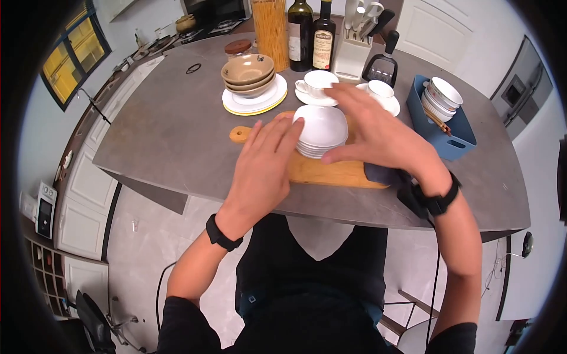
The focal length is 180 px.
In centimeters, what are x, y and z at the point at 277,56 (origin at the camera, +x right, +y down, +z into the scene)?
(-5.7, -38.9, 47.7)

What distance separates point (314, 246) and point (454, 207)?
1116 millimetres

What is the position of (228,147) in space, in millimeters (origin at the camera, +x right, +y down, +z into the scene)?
(-154, -73, 392)

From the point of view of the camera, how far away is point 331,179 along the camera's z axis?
0.349 meters

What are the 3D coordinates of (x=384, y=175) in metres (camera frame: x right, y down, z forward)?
(0.172, -0.009, 0.325)

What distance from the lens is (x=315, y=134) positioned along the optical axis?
327 mm

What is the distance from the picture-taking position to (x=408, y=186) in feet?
0.807

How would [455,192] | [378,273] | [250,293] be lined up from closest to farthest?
[455,192], [250,293], [378,273]

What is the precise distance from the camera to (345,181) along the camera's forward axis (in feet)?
1.142

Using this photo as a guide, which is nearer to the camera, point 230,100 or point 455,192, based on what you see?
point 455,192

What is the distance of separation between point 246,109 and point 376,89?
0.341 metres

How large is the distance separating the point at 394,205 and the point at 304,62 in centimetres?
48.8

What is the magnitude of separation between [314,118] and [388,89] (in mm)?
263

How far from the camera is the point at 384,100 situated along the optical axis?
398 millimetres

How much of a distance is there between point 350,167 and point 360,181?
3.3 cm

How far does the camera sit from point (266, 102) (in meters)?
0.429

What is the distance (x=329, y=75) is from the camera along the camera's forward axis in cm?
41.7

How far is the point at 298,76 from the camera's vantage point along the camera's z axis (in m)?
0.521

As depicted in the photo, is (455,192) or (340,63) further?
(340,63)

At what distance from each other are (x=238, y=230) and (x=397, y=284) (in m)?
1.325

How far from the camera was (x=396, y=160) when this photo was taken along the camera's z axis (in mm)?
201

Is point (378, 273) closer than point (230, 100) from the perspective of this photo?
No

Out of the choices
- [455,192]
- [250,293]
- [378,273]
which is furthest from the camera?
[378,273]
